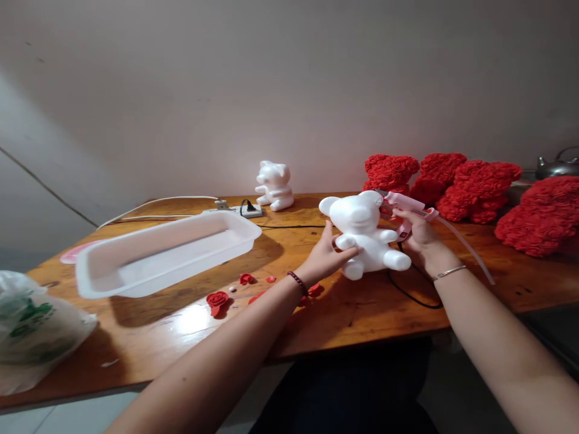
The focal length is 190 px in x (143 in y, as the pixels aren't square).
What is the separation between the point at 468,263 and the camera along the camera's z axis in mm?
351

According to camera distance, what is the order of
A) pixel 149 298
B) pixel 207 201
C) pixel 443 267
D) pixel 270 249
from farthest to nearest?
pixel 207 201 → pixel 270 249 → pixel 149 298 → pixel 443 267

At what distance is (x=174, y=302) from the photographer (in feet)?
1.243

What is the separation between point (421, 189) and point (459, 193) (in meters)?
0.168

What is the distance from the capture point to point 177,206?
0.783 m

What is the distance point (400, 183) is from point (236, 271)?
539 millimetres

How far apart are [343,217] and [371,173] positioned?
13.47 inches

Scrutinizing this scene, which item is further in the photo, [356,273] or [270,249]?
[270,249]

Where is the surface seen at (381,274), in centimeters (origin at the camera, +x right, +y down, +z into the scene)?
(18.4, 15.7, 35.2)

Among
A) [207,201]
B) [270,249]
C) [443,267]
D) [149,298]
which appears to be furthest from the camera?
[207,201]

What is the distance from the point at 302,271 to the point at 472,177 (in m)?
0.569

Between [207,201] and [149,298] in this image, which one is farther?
[207,201]

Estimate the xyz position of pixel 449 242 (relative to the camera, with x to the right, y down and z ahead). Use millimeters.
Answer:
(422, 89, 426)

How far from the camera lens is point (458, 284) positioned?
0.241m

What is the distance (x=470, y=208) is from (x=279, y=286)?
1.995ft

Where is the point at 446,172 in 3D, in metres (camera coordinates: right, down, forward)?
(0.521, -0.203, 0.544)

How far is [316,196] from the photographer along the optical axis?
793 mm

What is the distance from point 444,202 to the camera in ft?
1.741

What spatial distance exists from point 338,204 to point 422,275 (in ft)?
0.838

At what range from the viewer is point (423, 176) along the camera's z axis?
609 millimetres

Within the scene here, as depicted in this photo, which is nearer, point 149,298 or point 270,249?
point 149,298

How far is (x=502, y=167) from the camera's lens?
1.300ft

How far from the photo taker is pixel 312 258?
0.984ft
